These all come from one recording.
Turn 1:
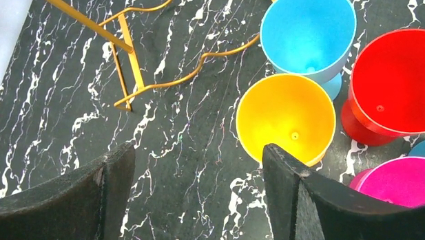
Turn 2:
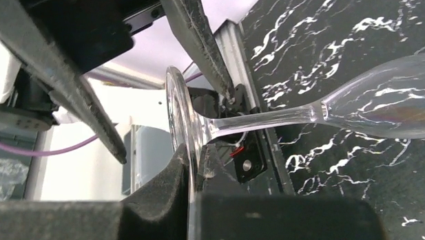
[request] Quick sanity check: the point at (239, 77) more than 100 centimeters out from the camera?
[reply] No
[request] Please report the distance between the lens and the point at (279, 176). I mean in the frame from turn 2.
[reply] Approx. 48.5 centimeters
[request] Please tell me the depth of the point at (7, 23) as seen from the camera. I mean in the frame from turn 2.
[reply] Approx. 12.3 centimeters
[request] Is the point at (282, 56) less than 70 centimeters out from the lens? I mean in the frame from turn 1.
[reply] Yes
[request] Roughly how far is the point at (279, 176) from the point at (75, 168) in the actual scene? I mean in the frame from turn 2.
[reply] Approx. 206.1 centimeters
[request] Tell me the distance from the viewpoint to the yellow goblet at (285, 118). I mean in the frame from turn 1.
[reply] Approx. 32.5 centimeters
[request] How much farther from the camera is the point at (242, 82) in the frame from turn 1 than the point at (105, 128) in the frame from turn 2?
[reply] 31.4 centimeters
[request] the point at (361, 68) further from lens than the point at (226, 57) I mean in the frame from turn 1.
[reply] No
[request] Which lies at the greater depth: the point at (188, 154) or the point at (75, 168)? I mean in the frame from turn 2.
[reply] The point at (75, 168)
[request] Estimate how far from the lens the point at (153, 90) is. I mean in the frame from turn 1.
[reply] Approx. 50.1 centimeters
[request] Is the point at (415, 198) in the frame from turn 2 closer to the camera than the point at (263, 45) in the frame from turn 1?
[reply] No
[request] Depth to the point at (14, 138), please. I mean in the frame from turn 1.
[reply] Approx. 60.1 centimeters
